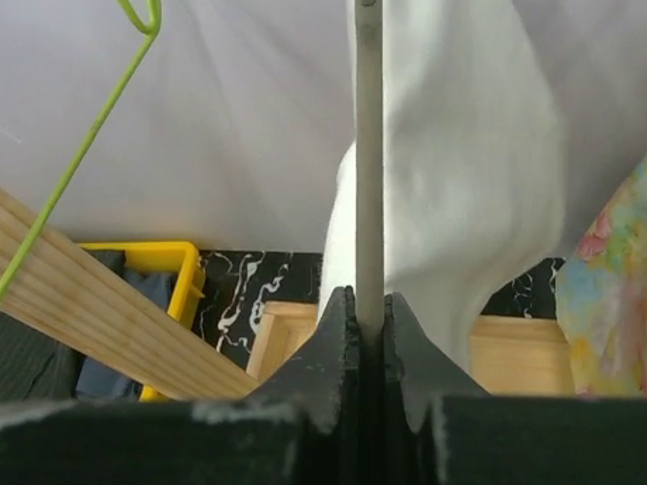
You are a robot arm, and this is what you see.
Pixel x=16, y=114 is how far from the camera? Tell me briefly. Estimated at 54.1 centimeters.
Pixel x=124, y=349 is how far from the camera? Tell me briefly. Estimated at 36.4 centimeters.
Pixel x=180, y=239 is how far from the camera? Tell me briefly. Estimated at 72.8 centimeters.
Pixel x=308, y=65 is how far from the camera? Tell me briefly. Estimated at 41.0 centimeters.
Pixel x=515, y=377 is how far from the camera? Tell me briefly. Estimated at 53.7 centimeters.
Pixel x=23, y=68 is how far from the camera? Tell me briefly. Estimated at 47.7 centimeters.
